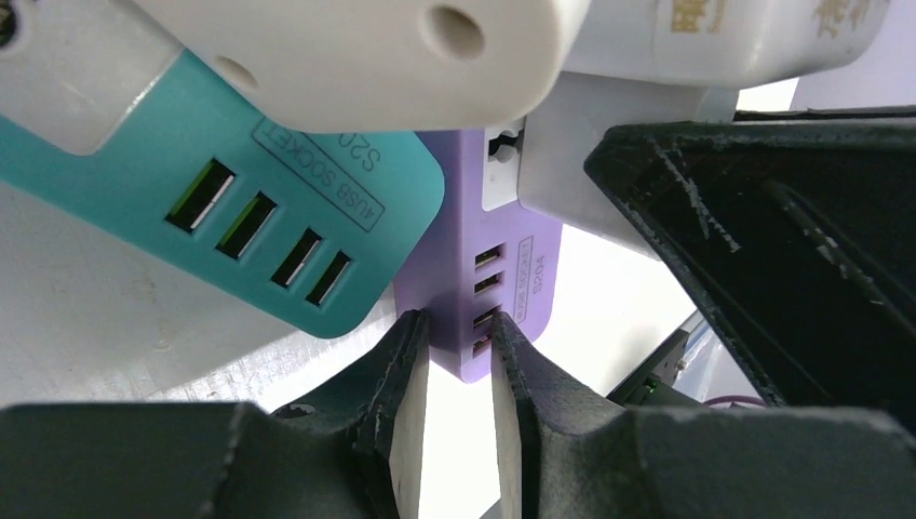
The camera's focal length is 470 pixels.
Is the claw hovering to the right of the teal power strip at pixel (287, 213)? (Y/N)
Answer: Y
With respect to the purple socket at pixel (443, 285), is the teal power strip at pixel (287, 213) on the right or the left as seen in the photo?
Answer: left
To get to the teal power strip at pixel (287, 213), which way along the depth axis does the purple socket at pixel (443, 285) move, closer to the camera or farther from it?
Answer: closer
